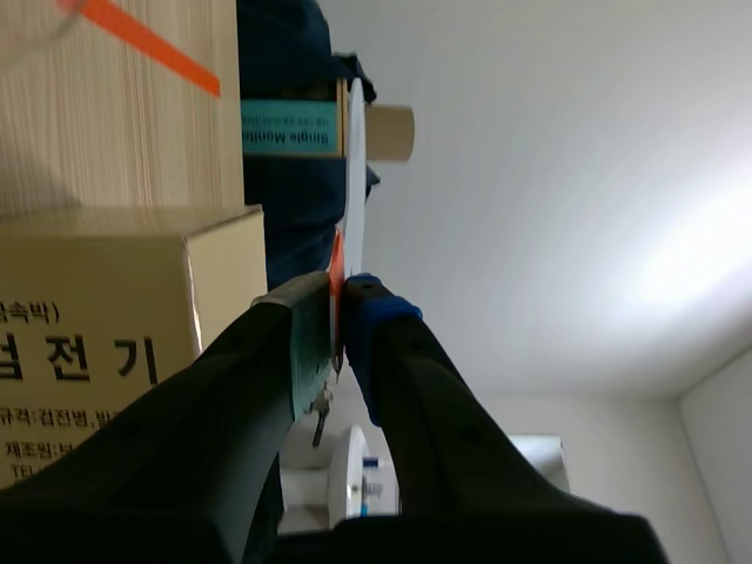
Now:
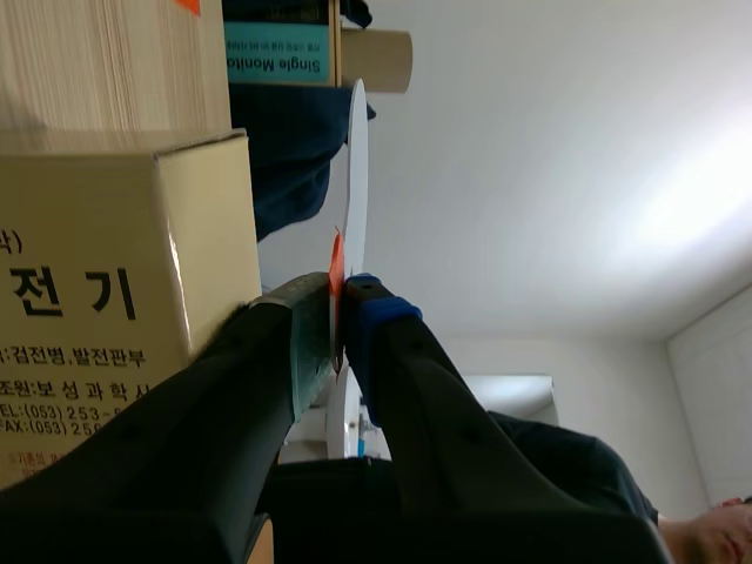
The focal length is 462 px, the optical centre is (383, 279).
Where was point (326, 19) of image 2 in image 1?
[334, 96]
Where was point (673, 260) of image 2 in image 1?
[677, 317]
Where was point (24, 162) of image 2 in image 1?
[69, 242]
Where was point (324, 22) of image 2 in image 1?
[333, 99]
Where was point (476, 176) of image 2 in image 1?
[477, 237]
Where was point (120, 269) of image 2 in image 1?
[146, 338]
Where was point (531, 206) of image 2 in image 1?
[532, 265]
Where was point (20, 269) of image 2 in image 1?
[55, 337]
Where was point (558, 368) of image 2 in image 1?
[567, 429]
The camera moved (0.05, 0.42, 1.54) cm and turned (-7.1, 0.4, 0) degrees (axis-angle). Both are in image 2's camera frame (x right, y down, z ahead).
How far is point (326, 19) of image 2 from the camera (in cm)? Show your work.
Same point in image 1: (334, 96)
Lens distortion: small
Without the rotation = (334, 96) rotated by (7.1, -0.4, 0) degrees = (328, 26)
Parallax in y = 26 - 19 = 7 px, too small to triangulate
Depth: about 54.7 cm
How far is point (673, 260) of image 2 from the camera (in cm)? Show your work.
Same point in image 1: (677, 317)
Lens distortion: small
Without the rotation = (677, 317) rotated by (7.1, -0.4, 0) degrees = (672, 260)
Parallax in x = 672 - 673 = -1 px, too small to triangulate
Depth: about 181.8 cm
